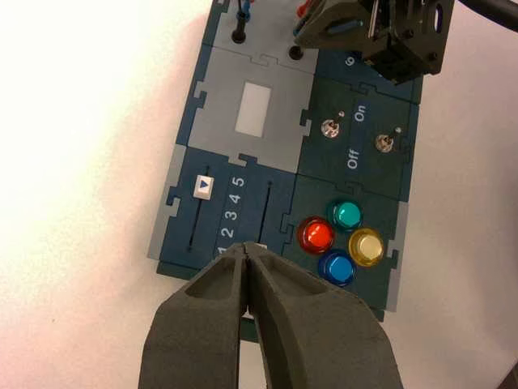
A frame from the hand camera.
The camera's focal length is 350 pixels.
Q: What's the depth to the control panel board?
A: Close to 0.319 metres.
